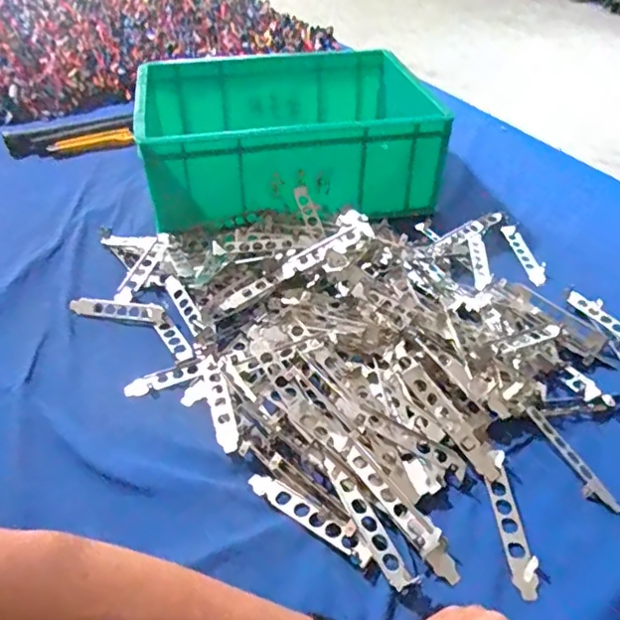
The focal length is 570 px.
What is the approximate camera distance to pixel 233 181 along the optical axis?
739mm

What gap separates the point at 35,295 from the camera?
0.681 metres

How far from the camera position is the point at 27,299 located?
67.5cm

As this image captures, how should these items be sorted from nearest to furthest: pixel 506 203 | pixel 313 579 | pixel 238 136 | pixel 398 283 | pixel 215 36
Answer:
1. pixel 313 579
2. pixel 398 283
3. pixel 238 136
4. pixel 506 203
5. pixel 215 36

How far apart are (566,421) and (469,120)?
65.7 cm

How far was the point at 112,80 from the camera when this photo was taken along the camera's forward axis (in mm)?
1216

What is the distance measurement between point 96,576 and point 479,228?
0.659 meters

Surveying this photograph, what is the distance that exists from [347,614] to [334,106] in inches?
32.72

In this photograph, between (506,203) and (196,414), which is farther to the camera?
(506,203)

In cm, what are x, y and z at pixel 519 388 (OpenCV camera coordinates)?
(19.5, 7.4, 52.8)

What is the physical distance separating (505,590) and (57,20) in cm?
173.9

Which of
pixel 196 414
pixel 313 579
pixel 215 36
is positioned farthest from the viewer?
pixel 215 36

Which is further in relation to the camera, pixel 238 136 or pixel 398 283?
pixel 238 136

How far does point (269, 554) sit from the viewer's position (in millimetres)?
436

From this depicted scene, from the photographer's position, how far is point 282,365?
54.9cm

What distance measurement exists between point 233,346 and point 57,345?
0.647ft

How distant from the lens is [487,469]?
47.8 centimetres

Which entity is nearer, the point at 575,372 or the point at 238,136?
the point at 575,372

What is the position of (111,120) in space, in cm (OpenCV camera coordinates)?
(-36.6, -35.0, 104.7)

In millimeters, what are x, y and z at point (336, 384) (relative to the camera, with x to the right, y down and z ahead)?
(25, 69, 532)

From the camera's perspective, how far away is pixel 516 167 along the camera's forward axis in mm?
925

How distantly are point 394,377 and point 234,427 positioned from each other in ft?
0.518

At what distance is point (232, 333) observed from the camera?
609mm
